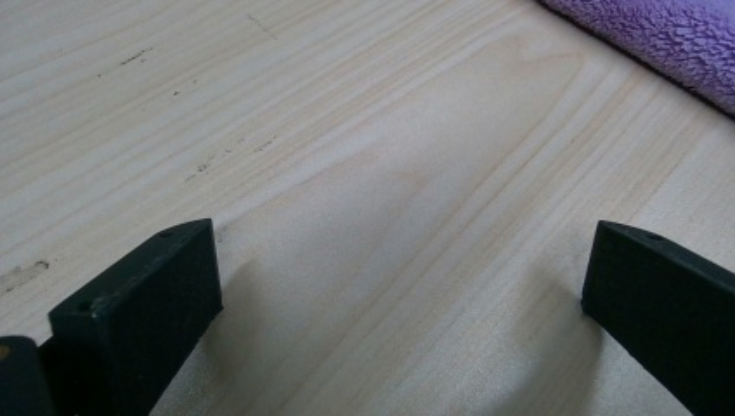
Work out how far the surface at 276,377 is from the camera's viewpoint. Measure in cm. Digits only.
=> 9.0
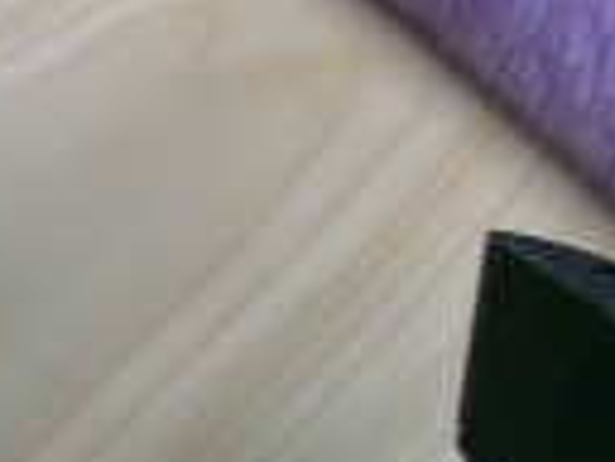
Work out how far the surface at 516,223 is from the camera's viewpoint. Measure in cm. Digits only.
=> 15.9
